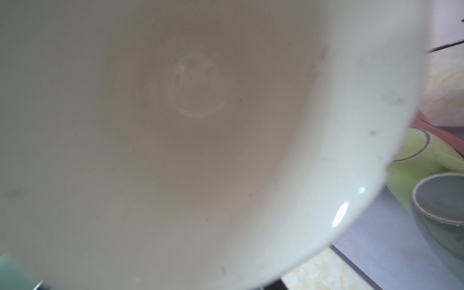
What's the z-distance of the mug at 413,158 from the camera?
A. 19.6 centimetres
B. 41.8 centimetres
A
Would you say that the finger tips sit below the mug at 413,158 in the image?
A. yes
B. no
A
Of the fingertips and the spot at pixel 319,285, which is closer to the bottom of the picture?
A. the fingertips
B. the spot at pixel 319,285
B
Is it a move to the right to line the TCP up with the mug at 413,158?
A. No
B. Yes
B
